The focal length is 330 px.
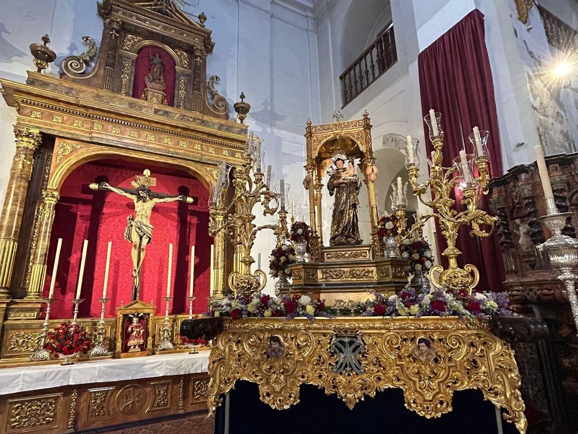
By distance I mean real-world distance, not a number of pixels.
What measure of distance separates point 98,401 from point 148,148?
3.58 metres

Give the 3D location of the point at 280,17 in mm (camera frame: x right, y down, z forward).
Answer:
(-229, -4969, 8208)

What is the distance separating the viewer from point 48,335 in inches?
160

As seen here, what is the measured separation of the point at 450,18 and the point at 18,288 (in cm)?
722

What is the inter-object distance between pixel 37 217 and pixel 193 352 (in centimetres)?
284

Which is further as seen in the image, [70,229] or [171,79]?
[171,79]

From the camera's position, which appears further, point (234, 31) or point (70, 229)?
point (234, 31)

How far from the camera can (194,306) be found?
5.50m

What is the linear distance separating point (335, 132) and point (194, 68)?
4156 millimetres

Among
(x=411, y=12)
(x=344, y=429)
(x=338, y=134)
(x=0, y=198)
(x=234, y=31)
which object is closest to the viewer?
(x=344, y=429)

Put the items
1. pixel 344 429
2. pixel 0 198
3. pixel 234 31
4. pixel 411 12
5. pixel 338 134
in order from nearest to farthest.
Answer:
1. pixel 344 429
2. pixel 338 134
3. pixel 0 198
4. pixel 411 12
5. pixel 234 31

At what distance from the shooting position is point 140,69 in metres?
5.96

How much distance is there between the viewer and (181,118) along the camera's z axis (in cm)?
568

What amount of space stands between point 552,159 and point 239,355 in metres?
3.04

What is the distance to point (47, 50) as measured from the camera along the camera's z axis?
4800mm

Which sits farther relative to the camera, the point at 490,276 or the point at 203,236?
the point at 203,236

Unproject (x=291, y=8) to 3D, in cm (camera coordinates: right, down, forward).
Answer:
(6, -538, 850)

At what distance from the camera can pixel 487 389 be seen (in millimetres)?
1750

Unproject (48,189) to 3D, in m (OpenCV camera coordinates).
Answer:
(-3.36, -0.39, 4.54)

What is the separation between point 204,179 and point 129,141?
1.29 metres

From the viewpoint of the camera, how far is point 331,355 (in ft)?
6.68

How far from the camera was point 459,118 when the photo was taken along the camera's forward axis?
4.52 m

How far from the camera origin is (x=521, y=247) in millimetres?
3147
